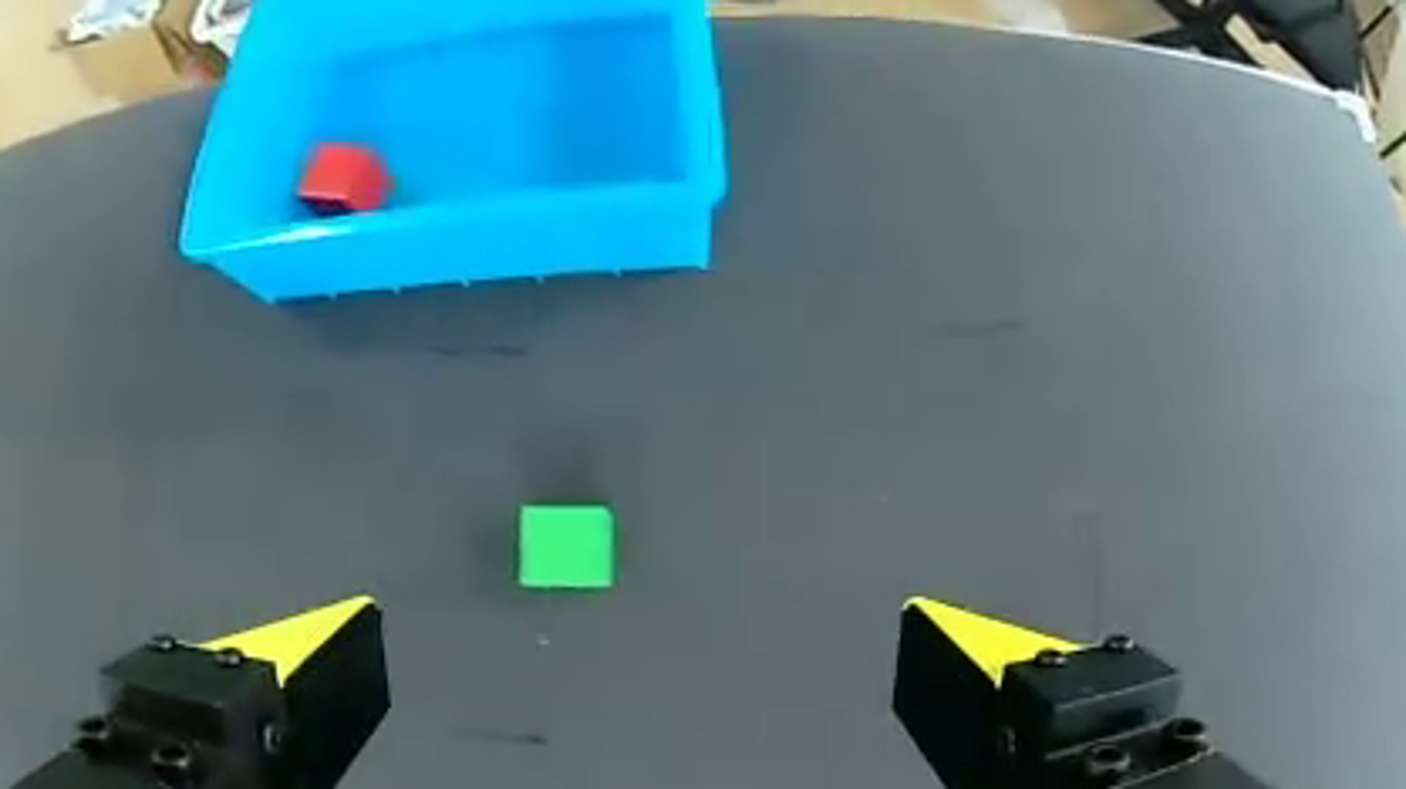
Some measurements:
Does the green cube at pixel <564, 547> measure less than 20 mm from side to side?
No

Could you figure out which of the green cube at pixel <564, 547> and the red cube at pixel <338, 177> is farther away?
The red cube

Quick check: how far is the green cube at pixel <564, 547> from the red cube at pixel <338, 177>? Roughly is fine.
Approximately 19 cm

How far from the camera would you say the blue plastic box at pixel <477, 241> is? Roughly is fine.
Approximately 27 cm

